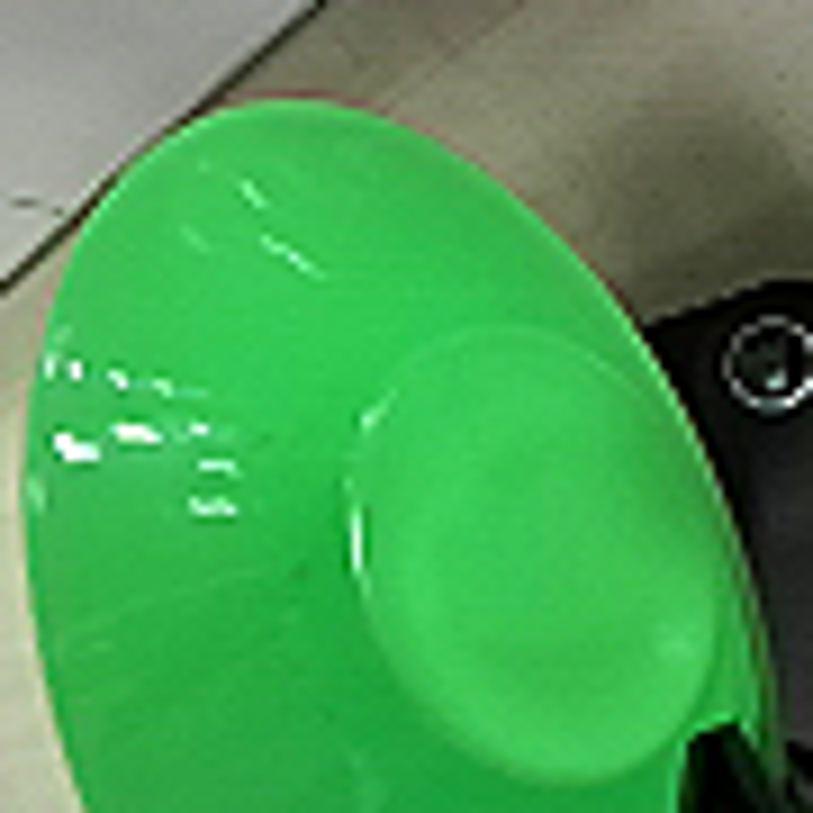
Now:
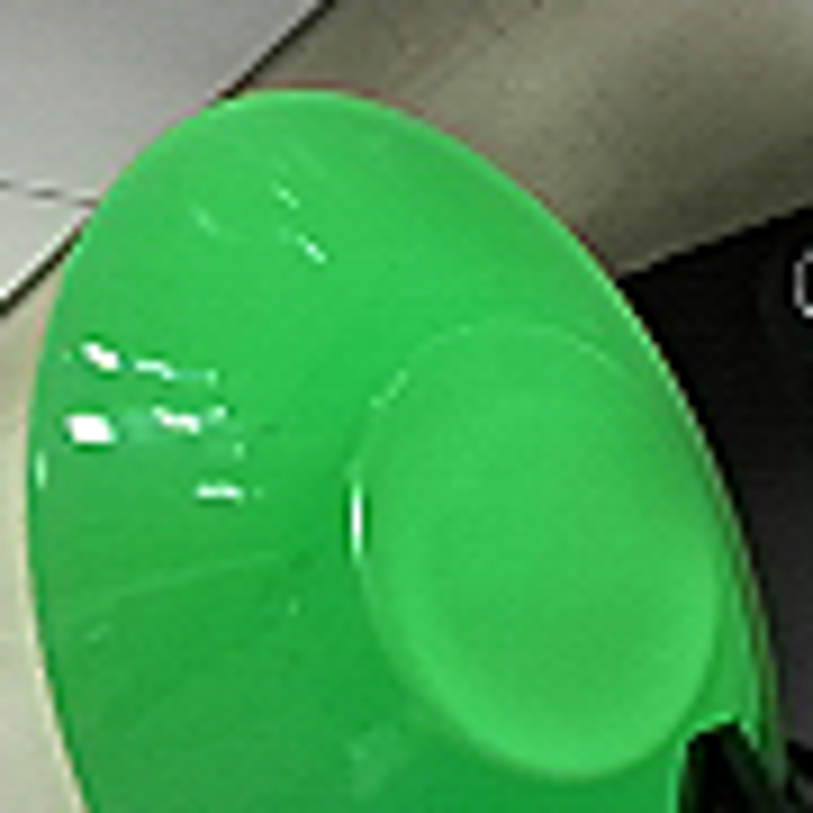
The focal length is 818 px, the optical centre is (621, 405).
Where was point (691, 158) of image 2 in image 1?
[647, 229]
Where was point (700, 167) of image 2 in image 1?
[655, 238]
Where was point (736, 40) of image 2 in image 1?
[689, 121]
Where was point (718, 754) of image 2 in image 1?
on the gripper
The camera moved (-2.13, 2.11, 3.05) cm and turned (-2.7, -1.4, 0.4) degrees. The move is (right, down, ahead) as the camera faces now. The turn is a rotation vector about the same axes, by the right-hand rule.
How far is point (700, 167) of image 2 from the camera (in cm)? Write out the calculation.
In image 1: (655, 238)
Lens distortion: small
With the camera's turn undone = (655, 238) rotated by (2.7, 1.4, -0.4) degrees = (674, 197)
Parallax in y = 197 - 167 = 30 px
Pixels from centre = 197 - 405 = -208 px
Depth = (focal length · move down - pixels from centre · move ahead) / parallax = (818 · 2.11 - (-208) · 3.05) / 30 = (1725.98 - (-634.4)) / 30 = 2360.38 / 30 = 78.7 cm
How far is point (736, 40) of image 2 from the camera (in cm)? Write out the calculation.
In image 1: (689, 121)
Lens distortion: small
With the camera's turn undone = (689, 121) rotated by (2.7, 1.4, -0.4) degrees = (708, 76)
Parallax in y = 76 - 40 = 36 px
Pixels from centre = 76 - 405 = -329 px
Depth = (focal length · move down - pixels from centre · move ahead) / parallax = (818 · 2.11 - (-329) · 3.05) / 36 = (1725.98 - (-1003.45)) / 36 = 2729.43 / 36 = 75.8 cm
